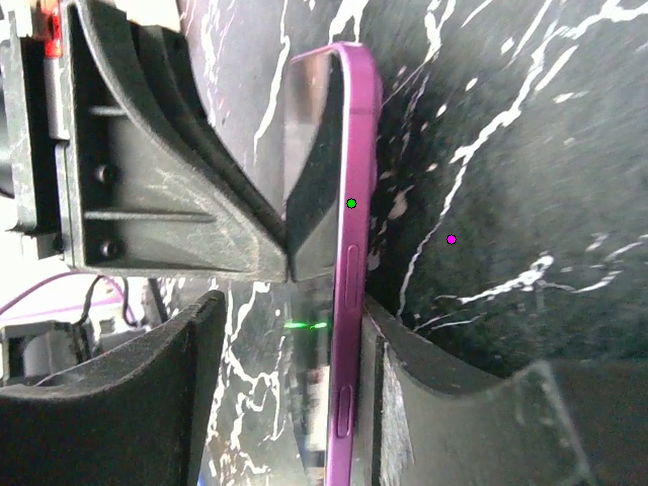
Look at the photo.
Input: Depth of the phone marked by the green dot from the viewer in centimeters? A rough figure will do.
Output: about 11 cm
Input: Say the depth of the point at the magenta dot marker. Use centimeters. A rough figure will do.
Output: about 12 cm
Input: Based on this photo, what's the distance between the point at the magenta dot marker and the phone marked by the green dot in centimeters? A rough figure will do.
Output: about 3 cm
